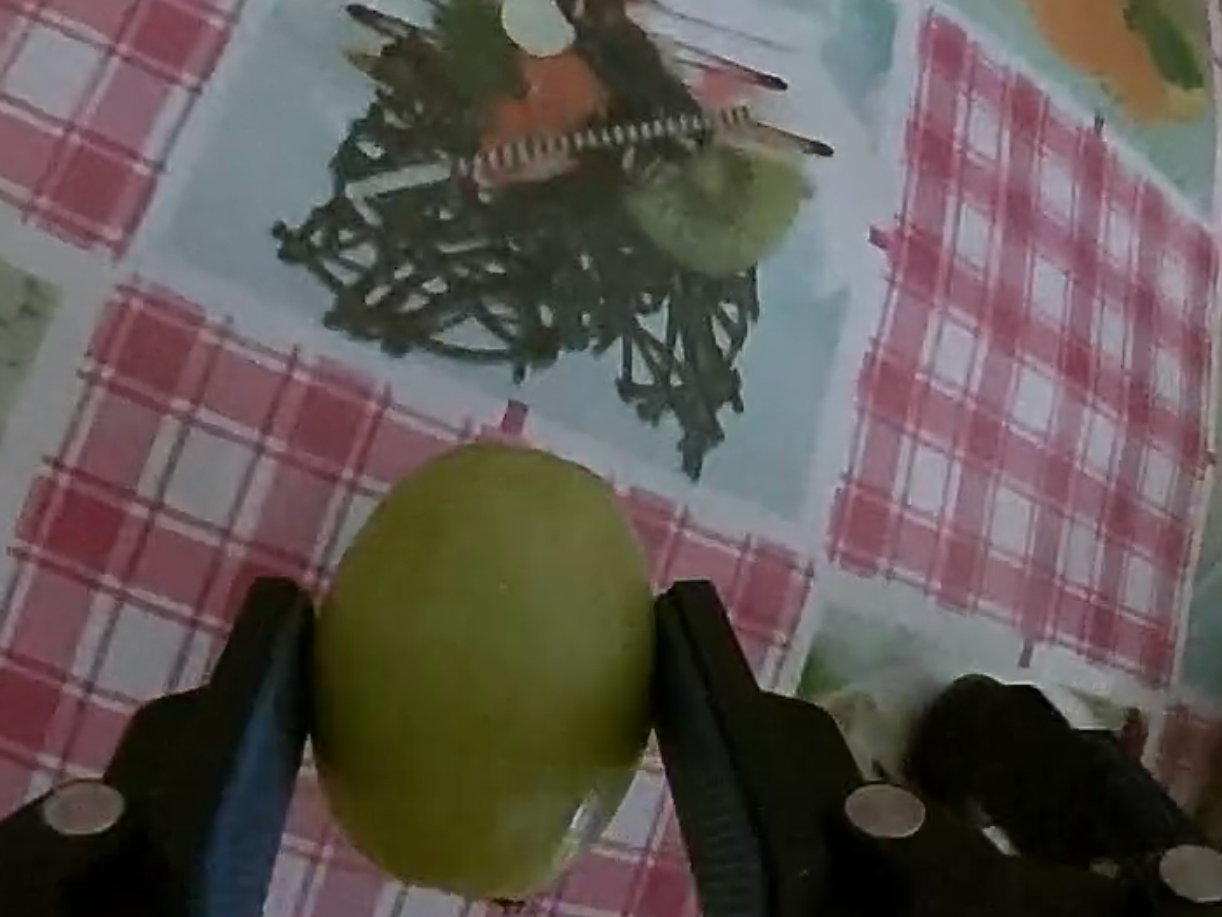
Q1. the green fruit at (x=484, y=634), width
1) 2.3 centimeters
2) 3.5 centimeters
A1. 2)

